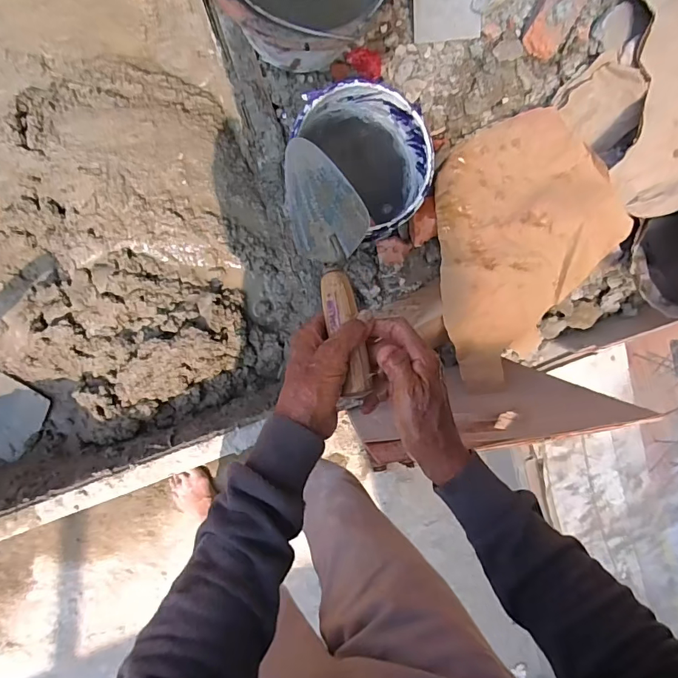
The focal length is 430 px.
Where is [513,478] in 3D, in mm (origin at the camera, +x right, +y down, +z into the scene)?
(444, 354, 1093)

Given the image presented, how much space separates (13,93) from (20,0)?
0.572 feet

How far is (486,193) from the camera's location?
69.7 centimetres

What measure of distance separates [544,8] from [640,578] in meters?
1.287

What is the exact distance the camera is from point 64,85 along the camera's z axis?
2.809ft

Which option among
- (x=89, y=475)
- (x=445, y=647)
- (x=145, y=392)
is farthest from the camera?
(x=145, y=392)

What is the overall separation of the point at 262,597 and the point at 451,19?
2.476 feet

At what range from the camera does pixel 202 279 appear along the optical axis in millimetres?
879

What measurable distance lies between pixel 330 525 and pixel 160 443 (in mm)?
361

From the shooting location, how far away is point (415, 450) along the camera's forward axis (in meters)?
0.368

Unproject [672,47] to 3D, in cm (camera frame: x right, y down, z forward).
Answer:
(46.6, -40.7, 60.3)

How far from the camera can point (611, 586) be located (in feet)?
1.077

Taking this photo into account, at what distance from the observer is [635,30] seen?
59.5 centimetres

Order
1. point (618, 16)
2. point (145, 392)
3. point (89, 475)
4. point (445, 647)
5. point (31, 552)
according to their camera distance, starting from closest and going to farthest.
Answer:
point (445, 647)
point (618, 16)
point (89, 475)
point (145, 392)
point (31, 552)

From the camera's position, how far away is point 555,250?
69.1 cm

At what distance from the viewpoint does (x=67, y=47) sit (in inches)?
34.93

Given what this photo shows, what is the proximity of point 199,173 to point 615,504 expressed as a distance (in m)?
1.246

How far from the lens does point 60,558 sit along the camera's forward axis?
3.420 feet

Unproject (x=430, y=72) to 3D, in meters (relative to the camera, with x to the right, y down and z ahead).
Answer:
(0.141, -0.412, 0.667)

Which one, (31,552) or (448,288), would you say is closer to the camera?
(448,288)

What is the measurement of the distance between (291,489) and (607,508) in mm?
1078

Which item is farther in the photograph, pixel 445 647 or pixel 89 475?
pixel 89 475

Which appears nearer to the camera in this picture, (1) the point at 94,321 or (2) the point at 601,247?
(2) the point at 601,247
